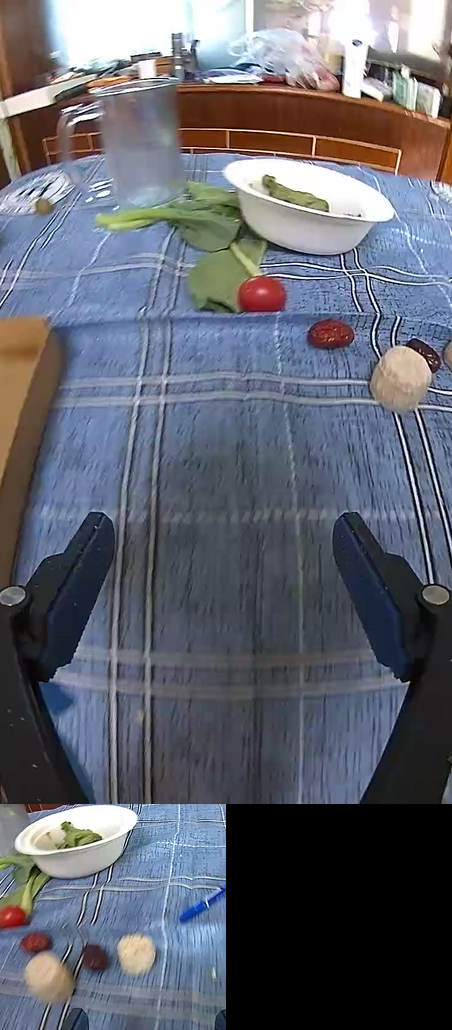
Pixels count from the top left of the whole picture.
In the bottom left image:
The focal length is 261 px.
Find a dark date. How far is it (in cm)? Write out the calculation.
Location: (95, 957)
Edges: (82, 958), (109, 958)
Span in pixels = 109 - 82 = 27 px
Real span ~ 2.2 cm
Depth = focal length * real span / span in pixels = 261 * 2.2 / 27 = 21.3 cm
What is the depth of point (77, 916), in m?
0.252
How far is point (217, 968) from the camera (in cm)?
18.9
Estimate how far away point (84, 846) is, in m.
0.245
